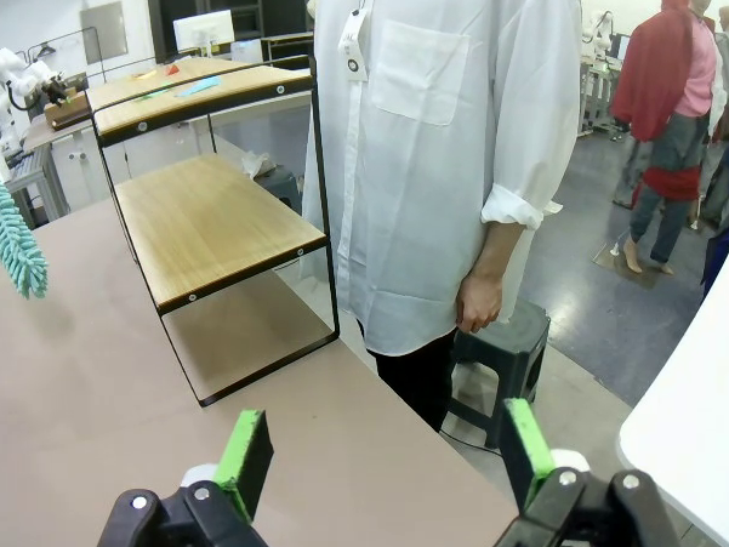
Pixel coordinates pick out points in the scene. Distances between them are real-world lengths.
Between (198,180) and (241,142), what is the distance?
142.84 inches

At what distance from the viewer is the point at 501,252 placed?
24.10 inches

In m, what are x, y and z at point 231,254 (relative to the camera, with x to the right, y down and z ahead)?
(-0.148, -0.022, 0.471)

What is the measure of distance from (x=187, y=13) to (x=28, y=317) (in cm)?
651.7

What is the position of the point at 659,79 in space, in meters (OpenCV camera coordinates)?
(1.323, -0.889, 1.522)

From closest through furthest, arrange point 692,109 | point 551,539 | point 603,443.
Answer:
point 551,539, point 603,443, point 692,109

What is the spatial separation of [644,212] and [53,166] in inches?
144.82

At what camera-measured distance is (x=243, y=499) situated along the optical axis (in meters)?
0.106

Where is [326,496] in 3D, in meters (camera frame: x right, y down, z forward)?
(-0.039, 0.226, 0.403)

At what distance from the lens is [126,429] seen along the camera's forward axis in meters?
0.463

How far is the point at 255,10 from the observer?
6.069 meters

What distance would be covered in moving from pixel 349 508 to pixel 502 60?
21.54 inches

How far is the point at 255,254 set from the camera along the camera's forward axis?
47.0 centimetres

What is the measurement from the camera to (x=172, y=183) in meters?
0.651

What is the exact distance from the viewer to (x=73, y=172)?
2722 mm

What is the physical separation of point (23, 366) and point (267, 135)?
3910 millimetres

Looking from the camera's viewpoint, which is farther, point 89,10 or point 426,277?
point 89,10

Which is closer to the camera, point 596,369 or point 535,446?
point 535,446

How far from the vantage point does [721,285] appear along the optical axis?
0.650 metres

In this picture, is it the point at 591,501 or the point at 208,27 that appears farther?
the point at 208,27

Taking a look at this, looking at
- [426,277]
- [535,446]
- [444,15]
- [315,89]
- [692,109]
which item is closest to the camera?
[535,446]

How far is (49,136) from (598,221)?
10.405 feet

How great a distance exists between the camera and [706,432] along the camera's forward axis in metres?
0.412
